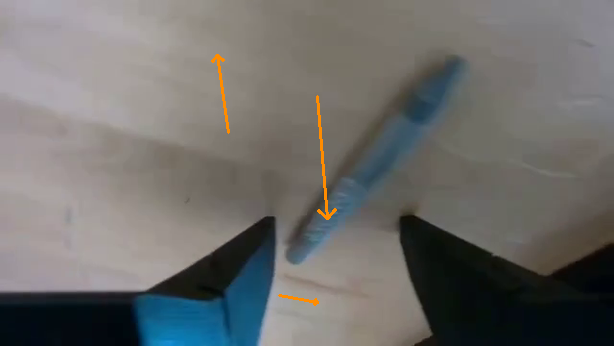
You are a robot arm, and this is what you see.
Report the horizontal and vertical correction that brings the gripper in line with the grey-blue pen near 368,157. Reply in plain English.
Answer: 0.8 cm right and 2.8 cm up, then it's aligned.
